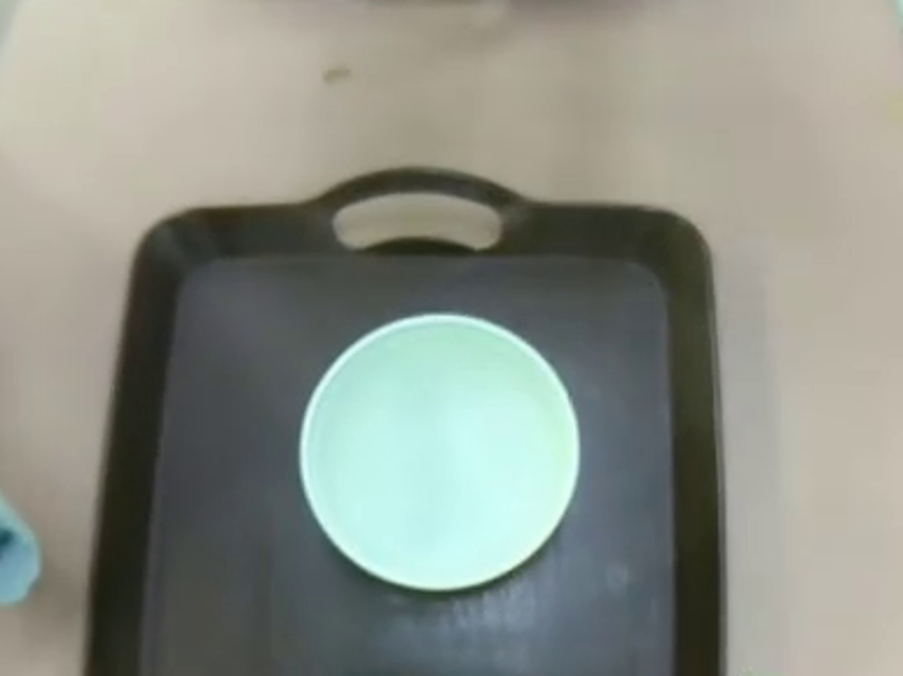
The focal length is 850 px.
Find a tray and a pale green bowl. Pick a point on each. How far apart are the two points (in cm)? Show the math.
Tray: pixel (586, 658), depth ≈ 37.2 cm
Pale green bowl: pixel (440, 429), depth ≈ 38.0 cm
Offset across the image ≈ 12.2 cm
Depth offset = 38.0 - 37.2 = 0.8 cm
Distance = sqrt(offset across the image^2 + depth offset^2) = sqrt(12.2^2 + 0.8^2) = 12.2 cm
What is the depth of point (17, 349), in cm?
43.1
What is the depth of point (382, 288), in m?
0.420
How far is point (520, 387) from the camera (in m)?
0.357
